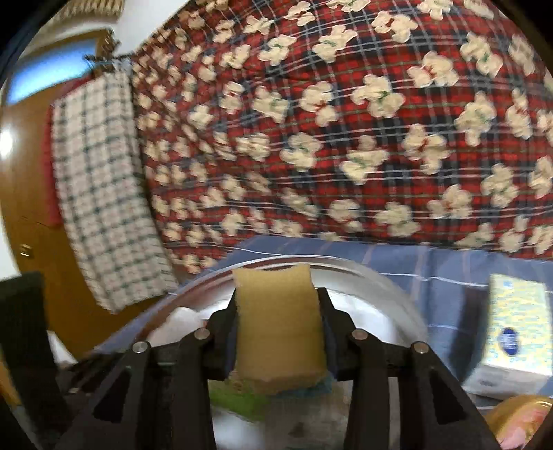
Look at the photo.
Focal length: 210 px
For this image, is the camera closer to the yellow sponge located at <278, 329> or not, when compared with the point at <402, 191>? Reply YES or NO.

YES.

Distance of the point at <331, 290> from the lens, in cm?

Somewhere near 26.1 cm.

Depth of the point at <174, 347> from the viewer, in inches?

It's about 2.8 in away.

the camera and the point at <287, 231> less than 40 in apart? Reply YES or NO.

YES.

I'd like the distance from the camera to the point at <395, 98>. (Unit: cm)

The depth is 22.1 cm.

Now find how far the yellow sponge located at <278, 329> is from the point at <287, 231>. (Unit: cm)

My estimate is 41.7 cm.

